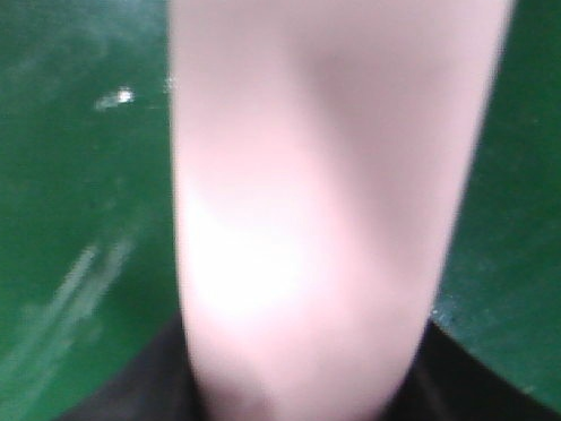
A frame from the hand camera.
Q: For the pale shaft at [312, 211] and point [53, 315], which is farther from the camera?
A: point [53, 315]
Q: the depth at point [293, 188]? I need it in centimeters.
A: 7.7
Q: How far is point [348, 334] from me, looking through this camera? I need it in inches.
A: 3.4
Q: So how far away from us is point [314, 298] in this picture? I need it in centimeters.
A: 8.3
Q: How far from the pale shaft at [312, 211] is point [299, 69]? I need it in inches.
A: 0.8
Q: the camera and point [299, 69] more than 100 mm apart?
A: no
